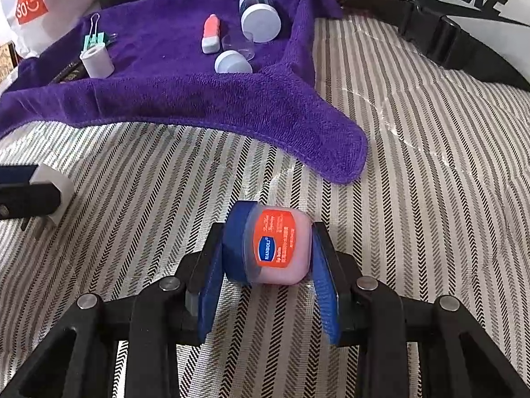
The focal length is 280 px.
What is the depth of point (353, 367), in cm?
8.4
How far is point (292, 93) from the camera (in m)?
0.142
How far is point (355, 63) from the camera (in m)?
0.221
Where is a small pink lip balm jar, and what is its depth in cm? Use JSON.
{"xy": [266, 241], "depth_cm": 10.6}
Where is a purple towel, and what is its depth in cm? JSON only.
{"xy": [163, 80], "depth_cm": 15.9}
